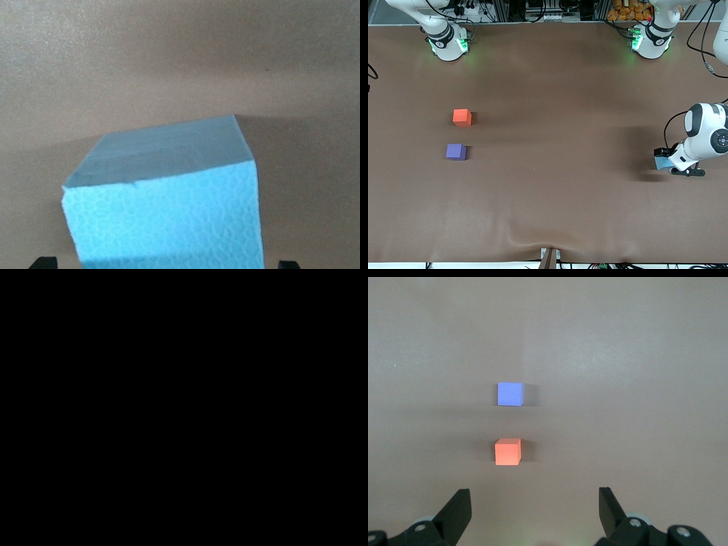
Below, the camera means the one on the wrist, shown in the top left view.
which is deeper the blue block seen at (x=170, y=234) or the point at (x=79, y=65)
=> the point at (x=79, y=65)
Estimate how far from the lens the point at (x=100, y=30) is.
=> 15.2 cm
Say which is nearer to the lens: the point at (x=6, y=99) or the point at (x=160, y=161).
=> the point at (x=160, y=161)
